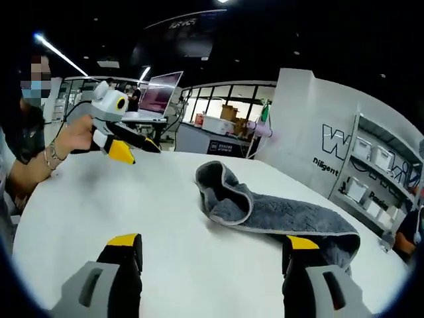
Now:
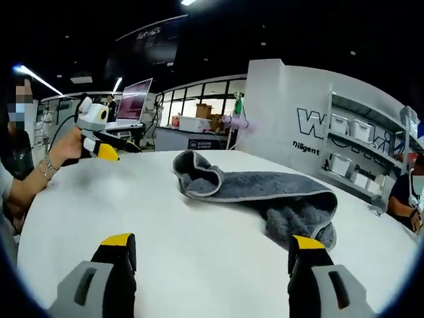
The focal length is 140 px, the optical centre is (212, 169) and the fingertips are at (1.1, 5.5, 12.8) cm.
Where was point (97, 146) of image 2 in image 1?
[109, 142]
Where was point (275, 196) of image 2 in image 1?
[306, 233]
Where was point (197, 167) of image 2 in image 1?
[225, 186]
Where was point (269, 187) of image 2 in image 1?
[300, 221]
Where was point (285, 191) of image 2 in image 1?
[316, 229]
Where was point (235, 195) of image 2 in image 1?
[264, 225]
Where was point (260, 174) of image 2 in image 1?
[291, 203]
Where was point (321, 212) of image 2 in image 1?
[343, 253]
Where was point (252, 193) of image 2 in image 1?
[281, 225]
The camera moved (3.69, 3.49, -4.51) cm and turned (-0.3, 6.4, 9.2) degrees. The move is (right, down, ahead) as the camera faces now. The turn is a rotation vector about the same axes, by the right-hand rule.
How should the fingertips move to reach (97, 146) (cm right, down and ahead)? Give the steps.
Same point in image 1: (109, 142)
Lens distortion: too large to triangulate
Depth by eye ≈ 19.4 cm
Right of the camera ≈ -21.6 cm
Down from the camera ≈ -4.4 cm
From the fingertips = (right, down, depth) − fingertips = (-21.6, -4.4, 19.4) − (1.1, 5.5, 12.8) = (-22.7, -9.9, 6.6) cm
Is that point where the fingertips would close? no
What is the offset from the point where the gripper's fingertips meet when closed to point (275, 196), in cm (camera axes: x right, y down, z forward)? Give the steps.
Same point in image 1: (306, 233)
Lens distortion: too large to triangulate
Depth by eye ≈ 25.7 cm
Right of the camera ≈ 12.8 cm
Down from the camera ≈ 5.3 cm
From the fingertips = (right, down, depth) − fingertips = (12.8, 5.3, 25.7) − (1.1, 5.5, 12.8) = (11.7, -0.2, 12.9) cm
Is that point where the fingertips would close? no
